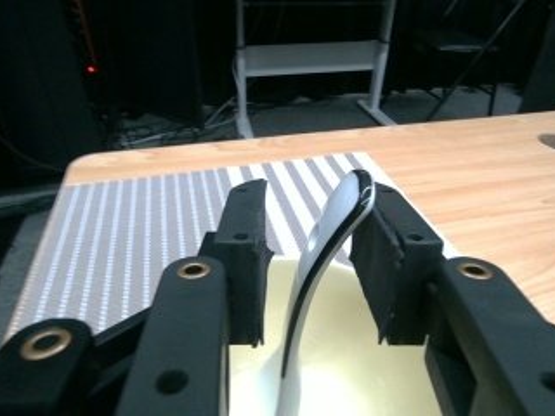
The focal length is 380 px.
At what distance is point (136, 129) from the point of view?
196.4 centimetres

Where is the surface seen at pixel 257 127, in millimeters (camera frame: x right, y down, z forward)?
(-104, -422, 1974)

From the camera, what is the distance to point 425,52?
1.758 metres

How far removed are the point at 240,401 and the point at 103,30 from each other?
202.2 centimetres

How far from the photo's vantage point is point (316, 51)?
6.247ft

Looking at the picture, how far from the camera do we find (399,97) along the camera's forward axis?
2.306m

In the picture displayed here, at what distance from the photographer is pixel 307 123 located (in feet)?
6.586

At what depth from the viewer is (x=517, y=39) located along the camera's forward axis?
2.292m

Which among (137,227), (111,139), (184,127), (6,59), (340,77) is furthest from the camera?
(340,77)

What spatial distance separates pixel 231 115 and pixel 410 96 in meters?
1.130

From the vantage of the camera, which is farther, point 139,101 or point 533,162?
point 139,101

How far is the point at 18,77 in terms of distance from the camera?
1.266 metres

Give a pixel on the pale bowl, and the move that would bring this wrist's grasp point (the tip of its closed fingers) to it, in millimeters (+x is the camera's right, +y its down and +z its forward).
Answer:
(330,345), offset (15, 65, 72)

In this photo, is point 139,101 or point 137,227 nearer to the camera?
point 137,227

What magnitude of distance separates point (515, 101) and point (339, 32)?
1.188m

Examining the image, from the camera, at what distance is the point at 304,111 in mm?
2153

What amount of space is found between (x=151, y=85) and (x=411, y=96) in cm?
154.7

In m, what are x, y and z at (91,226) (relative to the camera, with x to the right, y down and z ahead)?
(-0.150, 0.015, 0.303)
